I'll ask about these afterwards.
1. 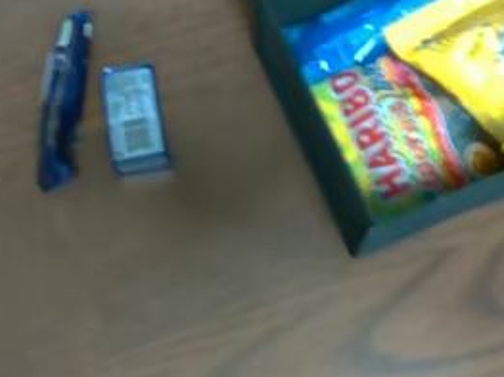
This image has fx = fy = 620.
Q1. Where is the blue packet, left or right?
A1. Right

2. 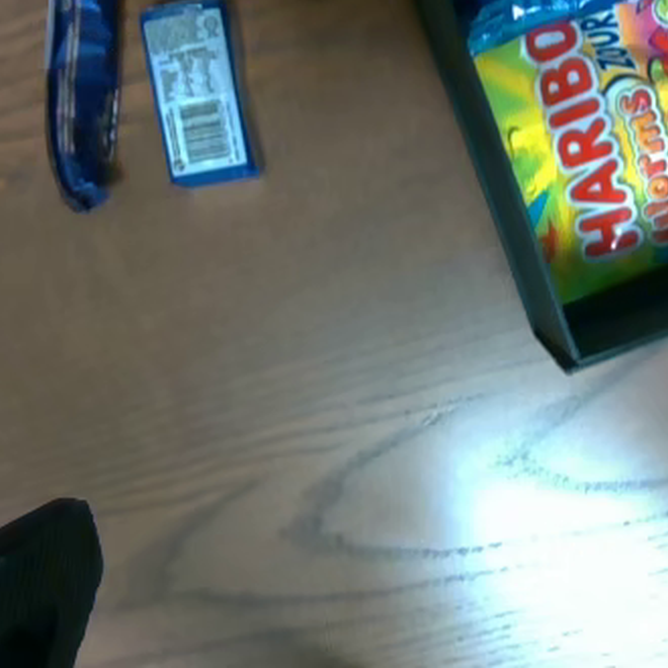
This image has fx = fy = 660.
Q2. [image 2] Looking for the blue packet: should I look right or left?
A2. Left

